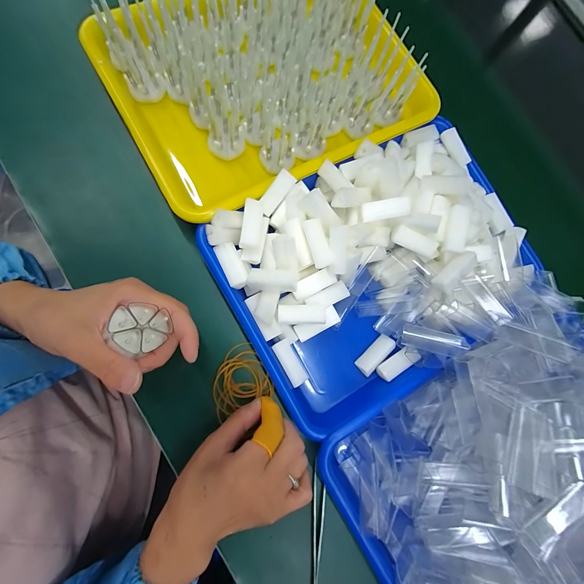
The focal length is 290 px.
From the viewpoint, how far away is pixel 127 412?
0.35 metres

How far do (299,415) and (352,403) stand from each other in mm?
57

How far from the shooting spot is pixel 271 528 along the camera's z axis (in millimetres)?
282

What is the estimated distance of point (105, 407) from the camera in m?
0.32

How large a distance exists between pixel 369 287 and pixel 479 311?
0.370ft

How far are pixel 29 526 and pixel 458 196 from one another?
0.44 m

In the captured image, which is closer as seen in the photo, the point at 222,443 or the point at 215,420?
the point at 222,443

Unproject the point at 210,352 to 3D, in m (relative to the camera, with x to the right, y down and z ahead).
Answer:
(-0.086, 0.063, 0.298)

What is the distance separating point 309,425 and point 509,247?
0.29 meters

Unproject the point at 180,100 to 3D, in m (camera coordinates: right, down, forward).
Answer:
(-0.121, -0.210, 0.312)

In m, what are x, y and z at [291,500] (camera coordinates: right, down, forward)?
(0.000, 0.171, 0.234)

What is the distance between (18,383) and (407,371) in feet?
1.08

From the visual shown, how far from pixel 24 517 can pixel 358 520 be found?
252mm

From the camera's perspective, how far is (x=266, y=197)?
279 mm

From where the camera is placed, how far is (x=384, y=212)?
27.6 centimetres

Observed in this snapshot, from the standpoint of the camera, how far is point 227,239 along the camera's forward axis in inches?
10.94

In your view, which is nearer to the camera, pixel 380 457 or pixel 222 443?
pixel 222 443

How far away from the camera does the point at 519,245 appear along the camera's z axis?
31.7 centimetres

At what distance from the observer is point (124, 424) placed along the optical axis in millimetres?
343

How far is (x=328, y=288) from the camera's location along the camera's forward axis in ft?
0.95
